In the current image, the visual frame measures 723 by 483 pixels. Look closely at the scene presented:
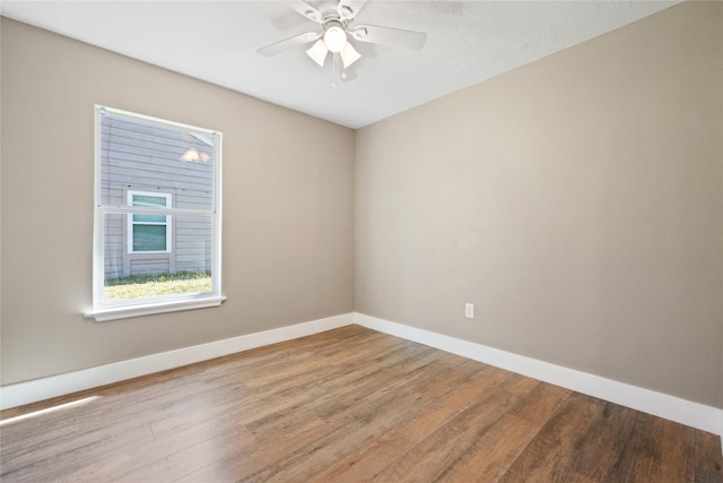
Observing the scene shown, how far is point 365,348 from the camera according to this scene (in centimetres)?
297

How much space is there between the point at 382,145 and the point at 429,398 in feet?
8.58

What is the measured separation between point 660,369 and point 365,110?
122 inches

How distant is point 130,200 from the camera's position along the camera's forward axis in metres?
2.40

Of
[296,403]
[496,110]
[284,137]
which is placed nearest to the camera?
[296,403]

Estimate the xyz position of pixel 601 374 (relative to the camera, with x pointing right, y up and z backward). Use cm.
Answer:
(161, -89, -206)

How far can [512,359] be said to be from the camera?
249cm

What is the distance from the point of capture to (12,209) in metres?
1.93

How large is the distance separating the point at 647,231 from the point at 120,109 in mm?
3694

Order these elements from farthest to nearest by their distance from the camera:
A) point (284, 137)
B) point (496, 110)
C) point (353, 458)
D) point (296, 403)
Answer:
1. point (284, 137)
2. point (496, 110)
3. point (296, 403)
4. point (353, 458)

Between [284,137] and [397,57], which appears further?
[284,137]

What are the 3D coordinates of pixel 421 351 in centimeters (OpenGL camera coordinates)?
(57, -104, -292)

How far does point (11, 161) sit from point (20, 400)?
1.51 m

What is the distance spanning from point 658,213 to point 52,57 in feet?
13.1

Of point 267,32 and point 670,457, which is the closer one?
point 670,457

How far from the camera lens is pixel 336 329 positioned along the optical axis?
11.7 feet

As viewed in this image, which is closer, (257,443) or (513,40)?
(257,443)

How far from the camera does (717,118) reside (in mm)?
1677

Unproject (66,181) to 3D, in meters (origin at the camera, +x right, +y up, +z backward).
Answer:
(-2.02, 0.41, -2.10)

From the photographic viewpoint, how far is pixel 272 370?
8.16ft

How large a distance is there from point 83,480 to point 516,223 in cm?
296

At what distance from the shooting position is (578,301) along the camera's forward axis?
216 cm

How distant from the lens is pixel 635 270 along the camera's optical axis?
194 cm
